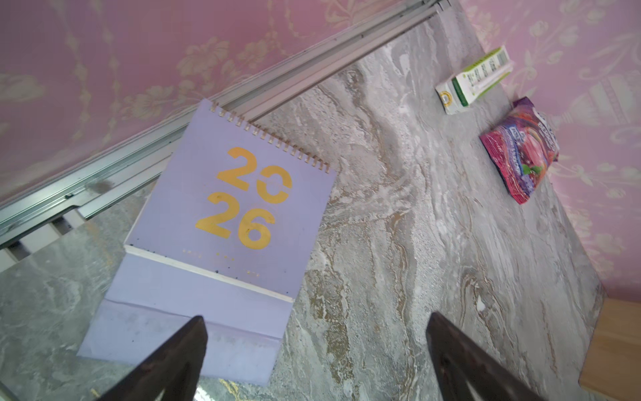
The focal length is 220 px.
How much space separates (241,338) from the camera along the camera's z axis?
20.8 cm

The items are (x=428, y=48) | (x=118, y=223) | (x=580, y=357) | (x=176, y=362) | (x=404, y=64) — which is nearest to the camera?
(x=176, y=362)

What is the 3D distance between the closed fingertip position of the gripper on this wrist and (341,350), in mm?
188

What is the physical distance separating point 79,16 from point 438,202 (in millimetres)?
382

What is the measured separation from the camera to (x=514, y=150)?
1.207 feet

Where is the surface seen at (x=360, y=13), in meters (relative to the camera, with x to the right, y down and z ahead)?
(0.064, -0.261, 0.341)

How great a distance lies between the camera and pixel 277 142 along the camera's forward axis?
0.234 metres

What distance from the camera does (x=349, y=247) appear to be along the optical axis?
26.7cm

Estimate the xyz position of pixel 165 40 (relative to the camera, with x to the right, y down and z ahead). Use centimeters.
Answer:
(-11.3, -10.8, 16.5)

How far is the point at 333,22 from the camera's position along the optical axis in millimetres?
310

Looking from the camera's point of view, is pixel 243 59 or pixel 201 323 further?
pixel 243 59

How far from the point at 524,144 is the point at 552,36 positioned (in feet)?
0.579

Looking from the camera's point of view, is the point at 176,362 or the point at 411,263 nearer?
the point at 176,362

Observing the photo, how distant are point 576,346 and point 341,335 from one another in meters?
0.509

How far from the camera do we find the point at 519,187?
14.96 inches

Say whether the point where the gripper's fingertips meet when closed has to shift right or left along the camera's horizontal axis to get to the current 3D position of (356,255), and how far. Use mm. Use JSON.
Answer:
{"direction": "right", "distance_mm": 46}

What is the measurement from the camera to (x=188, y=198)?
0.636 ft

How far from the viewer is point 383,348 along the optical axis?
26.7 cm

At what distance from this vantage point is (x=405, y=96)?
328 millimetres

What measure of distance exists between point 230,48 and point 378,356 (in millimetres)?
350

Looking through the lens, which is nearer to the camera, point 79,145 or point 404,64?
point 79,145

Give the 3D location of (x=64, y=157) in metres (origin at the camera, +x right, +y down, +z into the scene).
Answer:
(-0.222, -0.033, 0.196)

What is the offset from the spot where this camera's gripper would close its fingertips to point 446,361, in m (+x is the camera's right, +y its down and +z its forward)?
(0.046, 0.005, -0.014)

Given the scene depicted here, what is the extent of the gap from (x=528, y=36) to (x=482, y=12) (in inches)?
3.54

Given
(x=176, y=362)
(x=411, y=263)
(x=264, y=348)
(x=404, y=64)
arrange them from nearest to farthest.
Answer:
1. (x=176, y=362)
2. (x=264, y=348)
3. (x=411, y=263)
4. (x=404, y=64)

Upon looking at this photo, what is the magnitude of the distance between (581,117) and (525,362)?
407 mm

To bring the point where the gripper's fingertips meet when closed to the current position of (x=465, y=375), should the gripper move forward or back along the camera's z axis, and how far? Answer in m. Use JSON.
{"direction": "back", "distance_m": 0.024}
